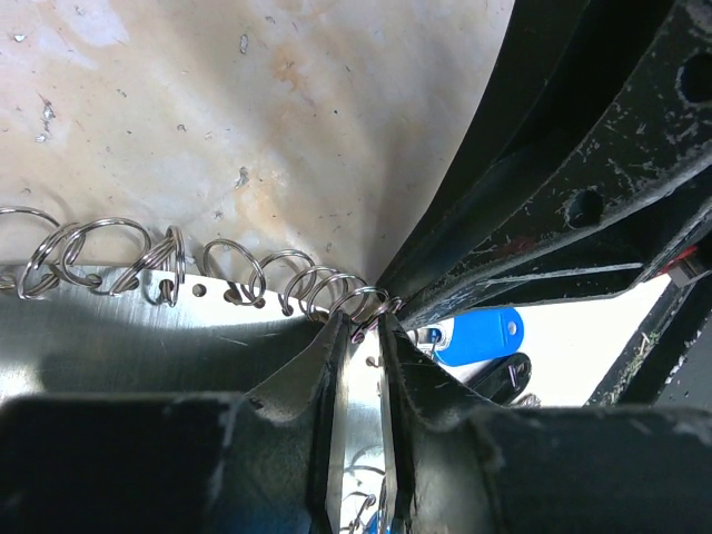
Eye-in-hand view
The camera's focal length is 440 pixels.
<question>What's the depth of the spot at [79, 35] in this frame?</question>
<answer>0.119 meters</answer>
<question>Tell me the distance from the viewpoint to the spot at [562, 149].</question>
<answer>0.103 meters</answer>
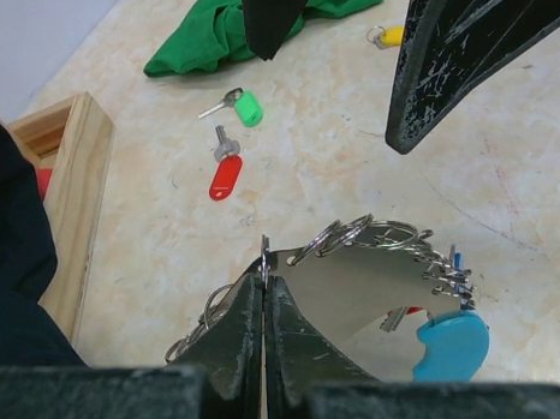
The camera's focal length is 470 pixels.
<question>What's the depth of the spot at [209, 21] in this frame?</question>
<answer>0.477 meters</answer>
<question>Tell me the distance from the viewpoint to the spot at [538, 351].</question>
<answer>0.244 meters</answer>
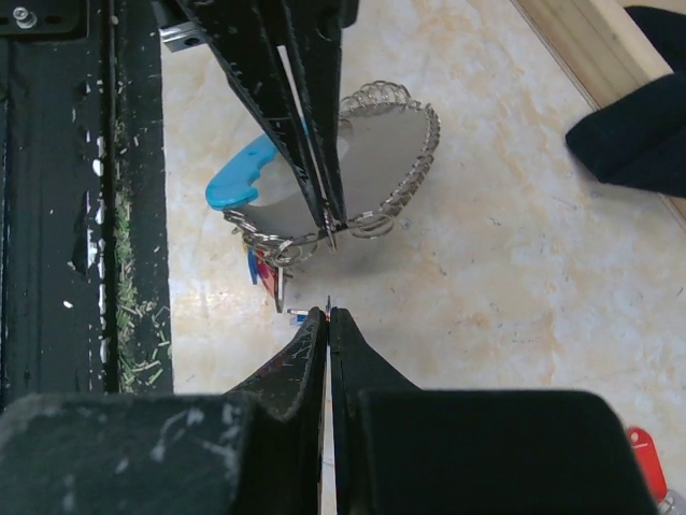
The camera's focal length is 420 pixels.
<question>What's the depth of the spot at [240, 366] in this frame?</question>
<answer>0.276 meters</answer>
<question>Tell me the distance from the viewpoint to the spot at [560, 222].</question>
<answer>0.305 meters</answer>
